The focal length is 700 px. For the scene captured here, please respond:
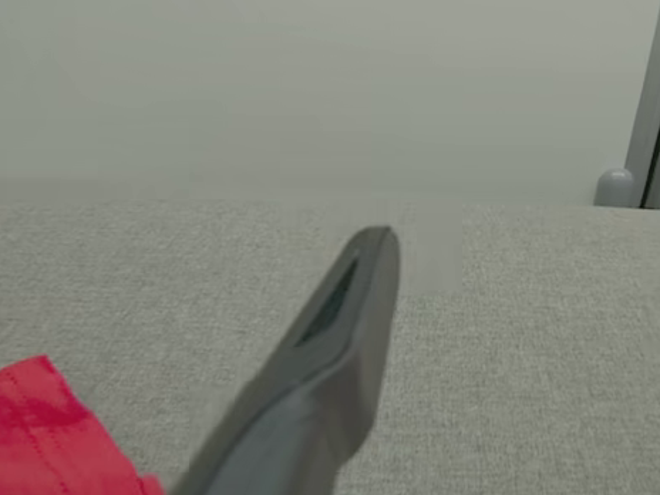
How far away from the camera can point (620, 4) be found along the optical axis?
23.51 inches

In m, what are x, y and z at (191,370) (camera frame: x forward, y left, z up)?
(0.279, 0.047, -0.044)

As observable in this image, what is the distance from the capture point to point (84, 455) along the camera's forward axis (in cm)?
23.7

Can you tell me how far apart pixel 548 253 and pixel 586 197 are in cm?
40.2

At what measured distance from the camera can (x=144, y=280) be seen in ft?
1.088

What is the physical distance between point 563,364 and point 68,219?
9.94 inches

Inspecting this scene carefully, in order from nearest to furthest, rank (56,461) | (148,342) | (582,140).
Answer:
(56,461)
(148,342)
(582,140)

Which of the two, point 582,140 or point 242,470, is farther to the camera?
point 582,140

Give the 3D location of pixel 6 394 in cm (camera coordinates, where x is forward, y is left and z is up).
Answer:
(25.4, 9.5, -4.5)

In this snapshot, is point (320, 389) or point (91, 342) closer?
point (320, 389)

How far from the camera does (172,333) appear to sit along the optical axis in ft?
0.981

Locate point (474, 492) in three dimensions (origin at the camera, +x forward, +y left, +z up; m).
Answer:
(0.222, -0.044, -0.078)

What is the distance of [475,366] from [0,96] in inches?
24.32

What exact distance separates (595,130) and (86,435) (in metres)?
0.566

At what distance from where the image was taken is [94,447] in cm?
24.0

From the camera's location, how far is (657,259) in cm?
33.6

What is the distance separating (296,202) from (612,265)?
173mm

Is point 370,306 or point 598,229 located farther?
point 598,229

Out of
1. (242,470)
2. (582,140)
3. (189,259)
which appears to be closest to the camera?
(242,470)

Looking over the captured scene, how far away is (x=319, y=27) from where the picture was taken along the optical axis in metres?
0.660

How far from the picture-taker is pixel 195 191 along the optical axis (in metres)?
0.416

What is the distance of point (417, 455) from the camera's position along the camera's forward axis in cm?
23.6

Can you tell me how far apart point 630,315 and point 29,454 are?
0.730 feet
